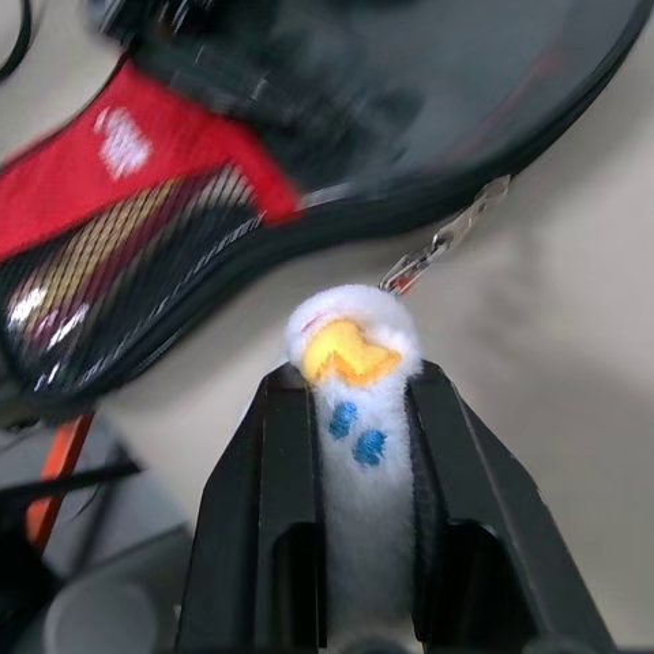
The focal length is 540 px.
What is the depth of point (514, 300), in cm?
17.3
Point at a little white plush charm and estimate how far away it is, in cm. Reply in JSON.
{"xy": [354, 395], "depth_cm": 7.5}
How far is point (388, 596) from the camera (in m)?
0.066
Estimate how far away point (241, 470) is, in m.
0.067
